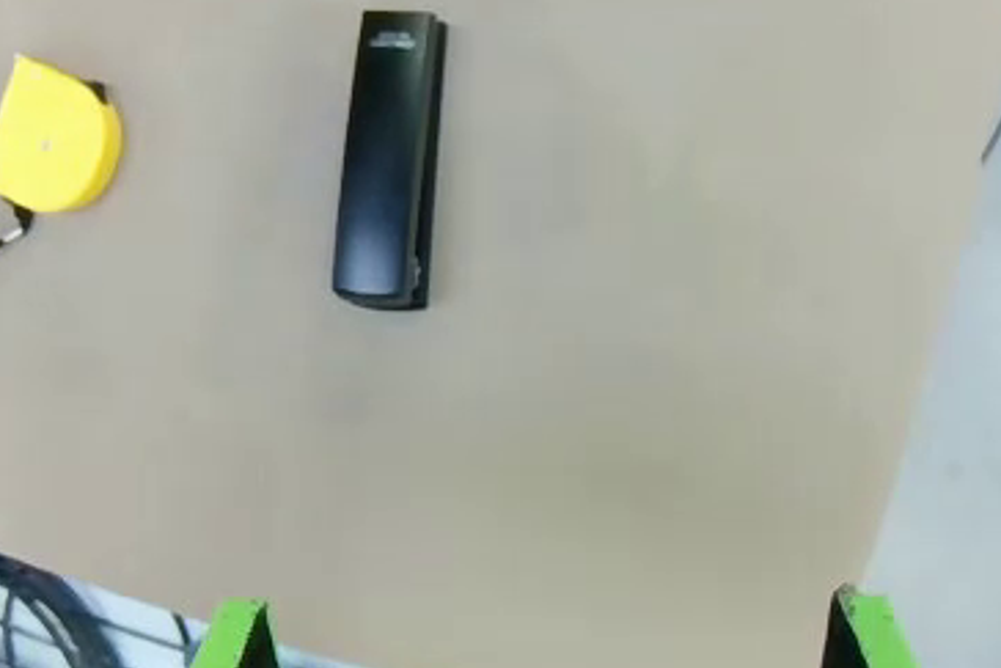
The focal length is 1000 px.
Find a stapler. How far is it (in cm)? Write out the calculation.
Position in the image: (391, 158)
Endpoints: (378, 309), (399, 13)
Apparent size = √((399 − 378)² + (309 − 13)²) = 297 px
True size ≈ 11.2 cm
Distance = focal length × true size / apparent size = 1000 × 11.2 / 297 = 37.7 cm
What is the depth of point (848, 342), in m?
0.412
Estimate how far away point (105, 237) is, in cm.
40.9
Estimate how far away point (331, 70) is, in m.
0.401
